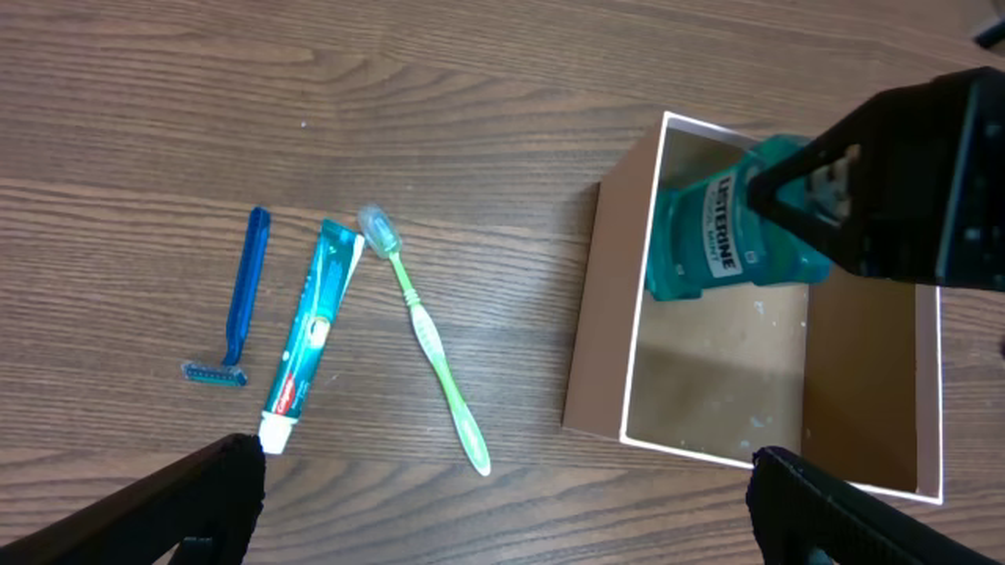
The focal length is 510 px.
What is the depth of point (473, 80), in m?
0.39
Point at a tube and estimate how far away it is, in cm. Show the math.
Location: (339, 242)
Edges: (273, 453), (345, 227)
Apparent size = √((345 - 273)² + (453 - 227)²) = 237 px
Real size ≈ 14.3 cm
Depth = focal length · real size / apparent size = 510 · 14.3 / 237 = 30.8 cm
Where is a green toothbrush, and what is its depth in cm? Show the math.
Location: (382, 236)
Edges: (367, 205), (490, 467)
Apparent size = √((490 - 367)² + (467 - 205)²) = 289 px
Real size ≈ 18.4 cm
Depth = focal length · real size / apparent size = 510 · 18.4 / 289 = 32.5 cm
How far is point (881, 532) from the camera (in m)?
0.06
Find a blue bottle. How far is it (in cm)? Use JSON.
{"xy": [716, 245], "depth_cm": 28.1}
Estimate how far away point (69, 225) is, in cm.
31.4
